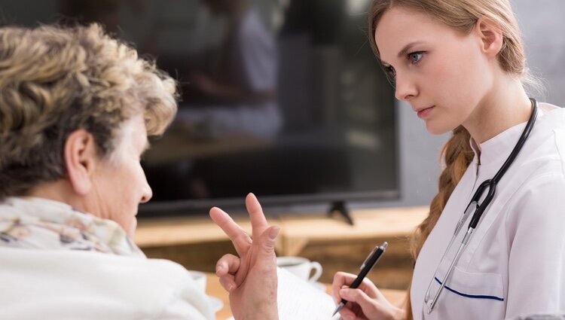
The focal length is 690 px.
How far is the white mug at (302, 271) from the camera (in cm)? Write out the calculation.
Edge pixels: (276, 259), (321, 274)
Actual size ≈ 11.5 cm
Apparent size = √((321 − 276)² + (274 − 259)²) = 47 px
Distance from the camera = focal length × actual size / apparent size = 690 × 11.5 / 47 = 168.8 cm
